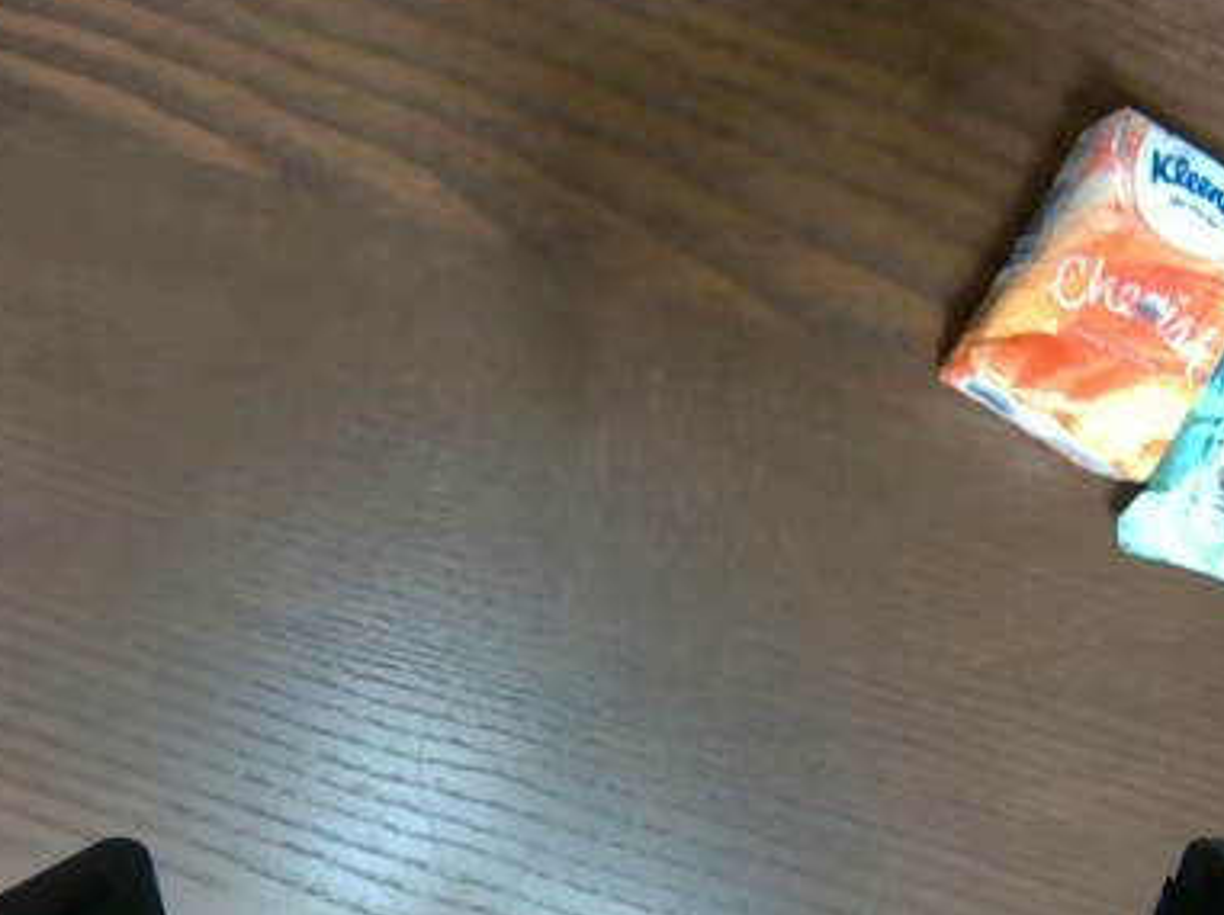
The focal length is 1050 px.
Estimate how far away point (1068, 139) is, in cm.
26.8
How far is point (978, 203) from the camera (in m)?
0.268
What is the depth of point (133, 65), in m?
0.249
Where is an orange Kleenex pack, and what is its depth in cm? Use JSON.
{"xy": [1154, 242], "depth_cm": 24.0}
